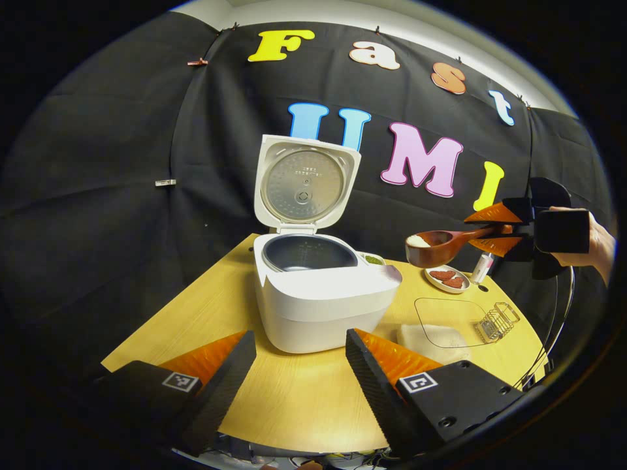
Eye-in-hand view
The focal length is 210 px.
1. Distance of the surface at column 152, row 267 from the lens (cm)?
Close to 73 cm.
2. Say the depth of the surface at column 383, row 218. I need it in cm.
It's about 85 cm away.
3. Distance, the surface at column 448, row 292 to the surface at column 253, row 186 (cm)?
About 91 cm, straight-line.
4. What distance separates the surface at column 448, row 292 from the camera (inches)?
Close to 24 in.
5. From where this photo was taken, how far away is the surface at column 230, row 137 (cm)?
Approximately 75 cm.
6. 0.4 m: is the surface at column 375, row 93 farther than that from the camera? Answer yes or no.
Yes.
